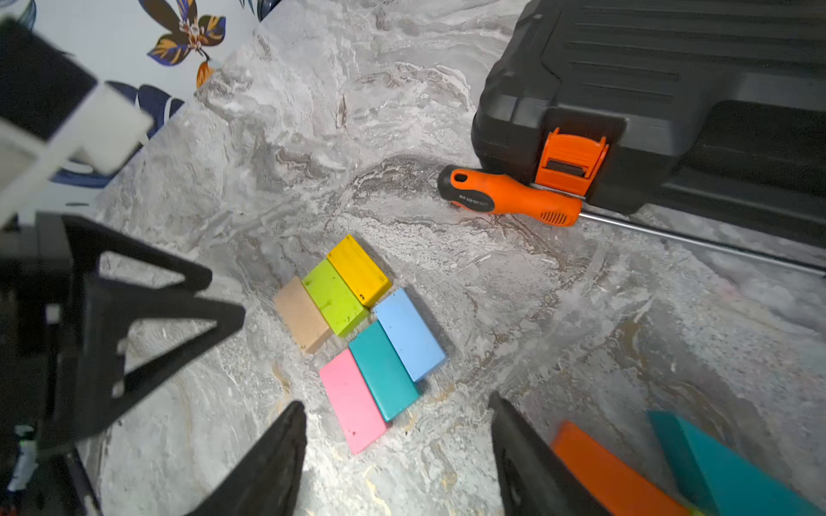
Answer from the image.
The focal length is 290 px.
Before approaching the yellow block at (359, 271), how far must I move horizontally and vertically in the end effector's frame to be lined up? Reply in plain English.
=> Shift 0.037 m left and 0.037 m down.
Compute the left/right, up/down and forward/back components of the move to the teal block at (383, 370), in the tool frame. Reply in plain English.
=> The TCP reaches the teal block at (383, 370) after a tool-frame translation of 0.014 m left, 0.079 m down and 0.091 m forward.
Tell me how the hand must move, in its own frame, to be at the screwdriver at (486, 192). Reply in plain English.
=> Shift 0.066 m right, 0.026 m up and 0.160 m forward.
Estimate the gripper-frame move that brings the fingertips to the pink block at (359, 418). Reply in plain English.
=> Measured from the fingertips in the end effector's frame, the pink block at (359, 418) lies 0.029 m left, 0.100 m down and 0.070 m forward.
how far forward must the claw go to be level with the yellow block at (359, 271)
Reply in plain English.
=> Looks like 0.153 m.
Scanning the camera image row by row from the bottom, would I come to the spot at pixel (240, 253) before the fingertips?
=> No.
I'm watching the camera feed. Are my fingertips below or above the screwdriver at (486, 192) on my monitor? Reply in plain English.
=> The fingertips appear below the screwdriver at (486, 192) in the image.
